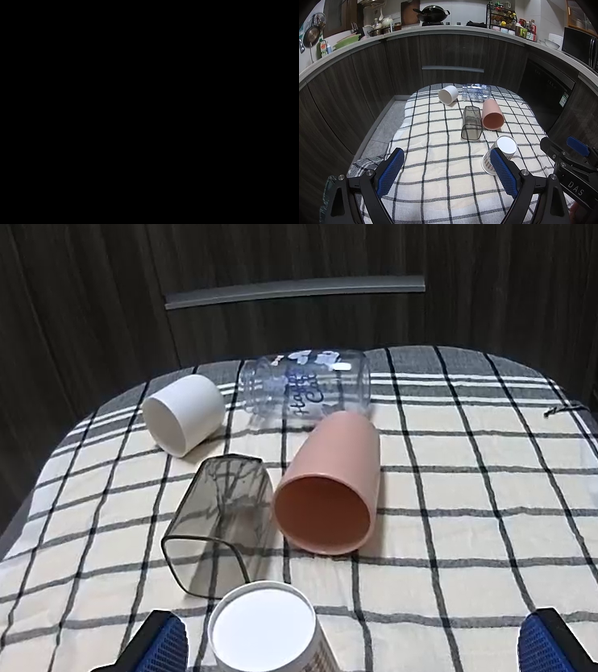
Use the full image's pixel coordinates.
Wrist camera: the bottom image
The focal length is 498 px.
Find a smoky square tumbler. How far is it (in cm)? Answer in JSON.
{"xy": [221, 527], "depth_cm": 31.4}
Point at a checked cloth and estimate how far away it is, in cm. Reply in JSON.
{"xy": [466, 575], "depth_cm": 34.8}
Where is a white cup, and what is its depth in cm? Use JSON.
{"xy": [182, 414], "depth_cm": 44.4}
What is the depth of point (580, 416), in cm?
48.5
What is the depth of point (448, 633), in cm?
31.4
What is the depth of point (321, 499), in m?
0.381
